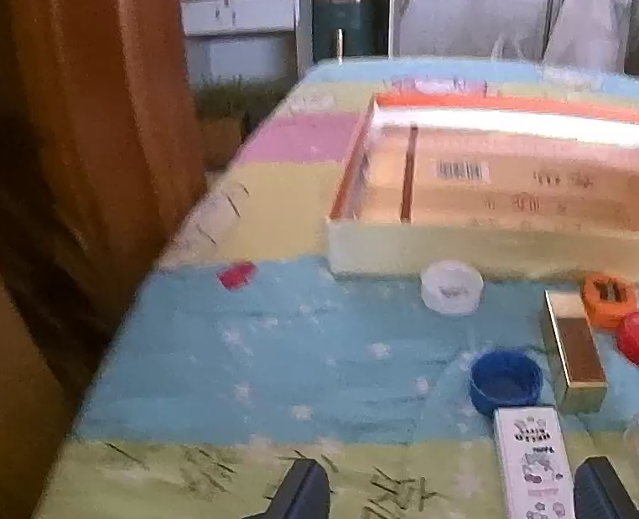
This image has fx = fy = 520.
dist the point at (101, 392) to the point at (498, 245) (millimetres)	209
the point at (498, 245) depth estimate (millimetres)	249
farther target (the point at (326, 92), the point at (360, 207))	point at (326, 92)
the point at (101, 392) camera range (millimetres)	226
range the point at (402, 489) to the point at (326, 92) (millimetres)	496
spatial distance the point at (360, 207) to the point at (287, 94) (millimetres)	1789
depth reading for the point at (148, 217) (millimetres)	317
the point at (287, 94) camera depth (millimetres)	1996
